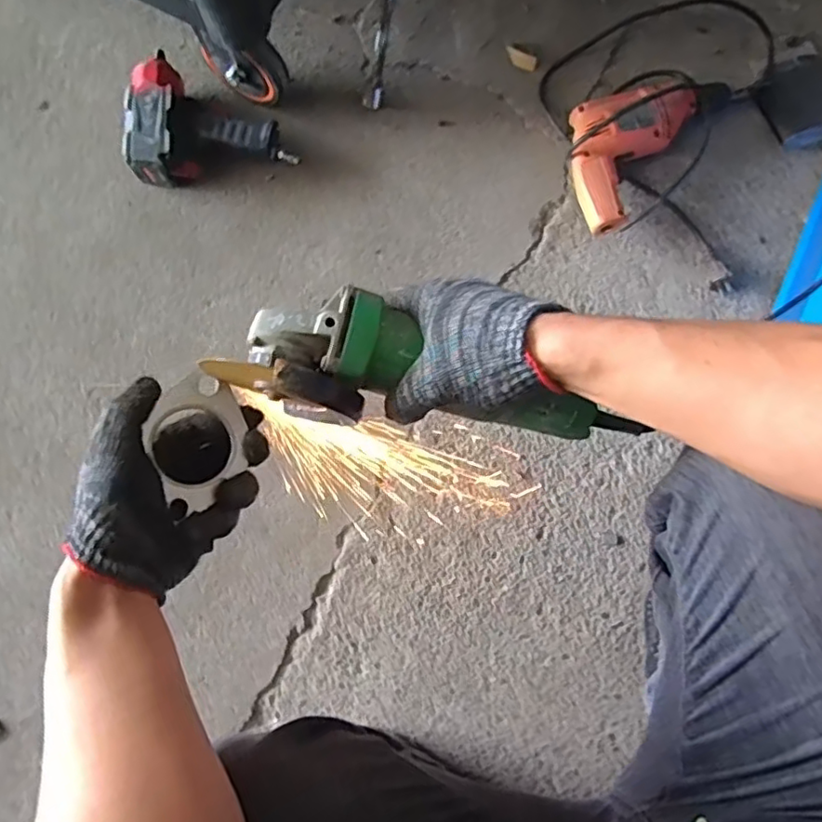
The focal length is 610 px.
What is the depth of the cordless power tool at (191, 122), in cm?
80.6
